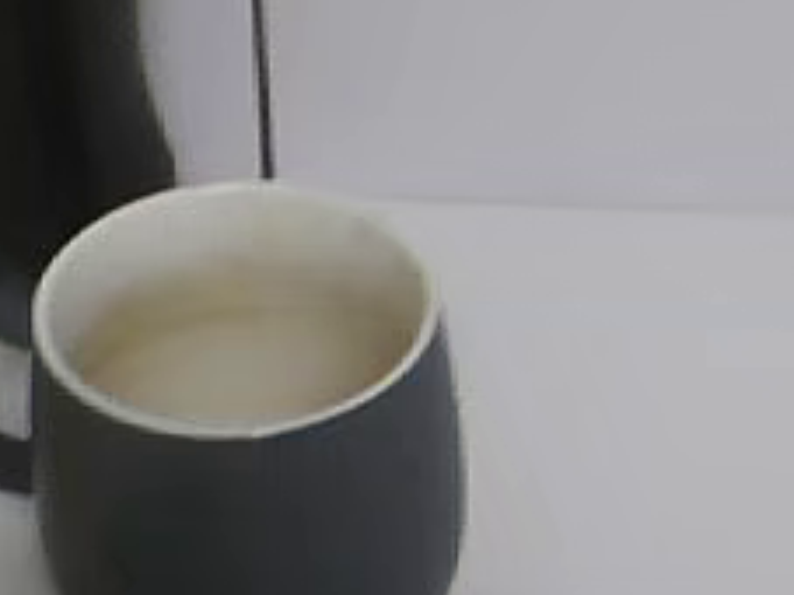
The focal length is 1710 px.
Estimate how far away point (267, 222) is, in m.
0.35
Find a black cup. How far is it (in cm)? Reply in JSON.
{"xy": [239, 470], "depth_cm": 29.8}
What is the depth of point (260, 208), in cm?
34.8
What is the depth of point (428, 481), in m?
0.33
